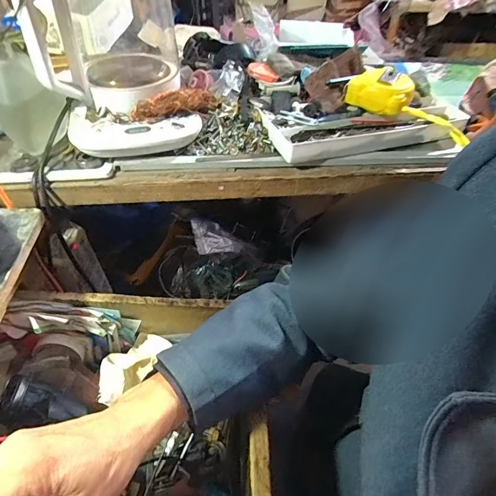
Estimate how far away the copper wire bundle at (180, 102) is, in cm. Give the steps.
Edge pixels: (130, 113), (218, 101)
Physical span ≈ 12.0 cm
Apparent span = √((218 − 130)² + (113 − 101)²) = 89 px
Focal length ≈ 370 px
Depth = focal length × physical span / apparent span = 370 × 12.0 / 89 = 49.9 cm
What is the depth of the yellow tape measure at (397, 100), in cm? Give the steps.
Edge pixels: (344, 92), (469, 141)
Physical span ≈ 18.3 cm
Apparent span = √((469 − 344)² + (141 − 92)²) = 134 px
Depth = focal length × physical span / apparent span = 370 × 18.3 / 134 = 50.5 cm
